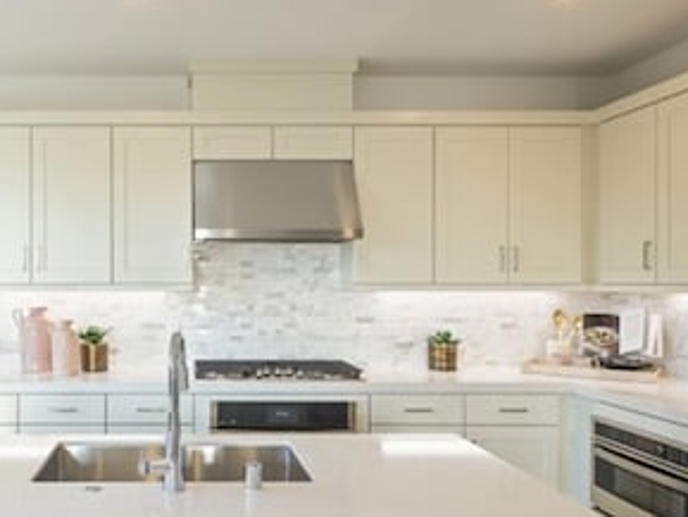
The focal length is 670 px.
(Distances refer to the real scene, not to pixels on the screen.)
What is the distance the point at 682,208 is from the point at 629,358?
0.92 metres

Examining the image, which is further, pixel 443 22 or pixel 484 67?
pixel 484 67

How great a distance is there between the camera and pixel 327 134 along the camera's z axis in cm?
369

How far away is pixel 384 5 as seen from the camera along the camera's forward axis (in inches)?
119

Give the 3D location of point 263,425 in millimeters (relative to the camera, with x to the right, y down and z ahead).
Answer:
(-409, 826, 3282)

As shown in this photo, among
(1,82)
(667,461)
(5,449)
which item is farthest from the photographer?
(1,82)

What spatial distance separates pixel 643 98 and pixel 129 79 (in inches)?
102

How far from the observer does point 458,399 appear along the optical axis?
11.7ft

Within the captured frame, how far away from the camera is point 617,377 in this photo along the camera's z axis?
377 cm

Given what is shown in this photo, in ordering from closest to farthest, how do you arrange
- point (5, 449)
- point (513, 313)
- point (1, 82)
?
point (5, 449) → point (1, 82) → point (513, 313)

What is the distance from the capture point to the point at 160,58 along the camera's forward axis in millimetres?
3458

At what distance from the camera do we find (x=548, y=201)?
13.1 feet

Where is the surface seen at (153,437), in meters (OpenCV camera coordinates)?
(-0.61, 0.57, 2.05)

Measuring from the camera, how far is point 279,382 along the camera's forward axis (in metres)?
3.33

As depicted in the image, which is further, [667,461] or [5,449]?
[667,461]

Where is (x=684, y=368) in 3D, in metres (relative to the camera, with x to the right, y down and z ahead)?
(1.63, 0.56, 3.83)

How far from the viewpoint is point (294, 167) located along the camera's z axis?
359cm

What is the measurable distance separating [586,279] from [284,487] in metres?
2.78

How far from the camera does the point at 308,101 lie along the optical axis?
3719 mm

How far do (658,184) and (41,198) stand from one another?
301 centimetres

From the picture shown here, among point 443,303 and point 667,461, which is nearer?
point 667,461

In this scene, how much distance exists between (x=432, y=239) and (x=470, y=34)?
40.8 inches

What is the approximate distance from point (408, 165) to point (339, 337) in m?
1.03
